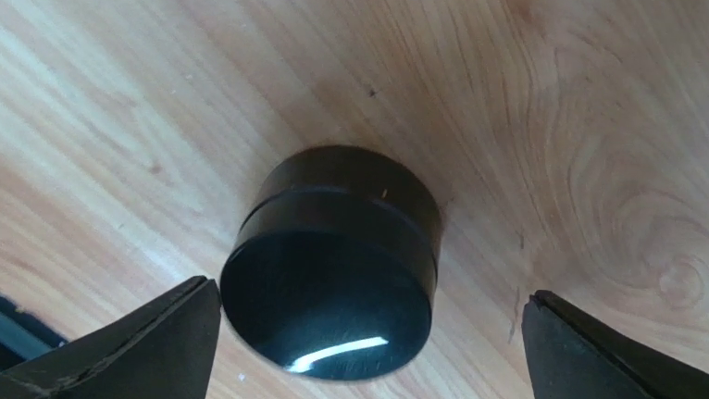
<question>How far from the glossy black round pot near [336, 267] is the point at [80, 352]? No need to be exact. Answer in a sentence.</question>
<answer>Measured in 3D, the distance from the point at [80, 352] to the glossy black round pot near [336, 267] is 5cm.</answer>
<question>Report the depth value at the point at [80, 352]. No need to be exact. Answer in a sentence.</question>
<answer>The point at [80, 352] appears at a camera distance of 10cm.</answer>
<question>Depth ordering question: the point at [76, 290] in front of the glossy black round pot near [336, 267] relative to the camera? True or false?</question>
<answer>False</answer>
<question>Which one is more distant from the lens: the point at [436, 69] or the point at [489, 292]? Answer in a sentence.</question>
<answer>Of the pair the point at [436, 69] and the point at [489, 292], the one farther out is the point at [489, 292].</answer>
